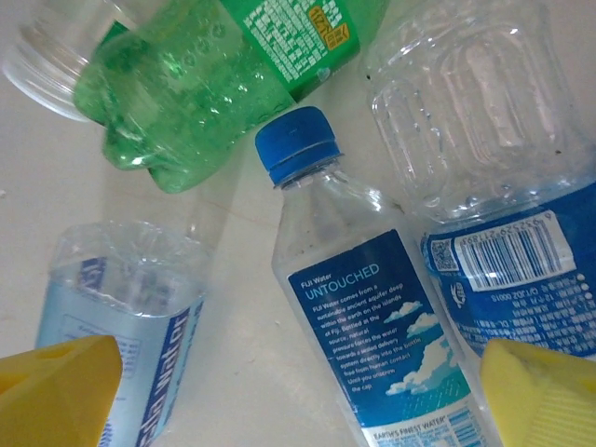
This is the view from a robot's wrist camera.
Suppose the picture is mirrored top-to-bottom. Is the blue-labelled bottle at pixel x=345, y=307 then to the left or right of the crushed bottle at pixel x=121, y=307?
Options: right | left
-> right
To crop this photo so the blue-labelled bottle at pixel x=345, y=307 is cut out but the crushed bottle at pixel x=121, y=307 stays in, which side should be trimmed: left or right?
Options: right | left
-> right
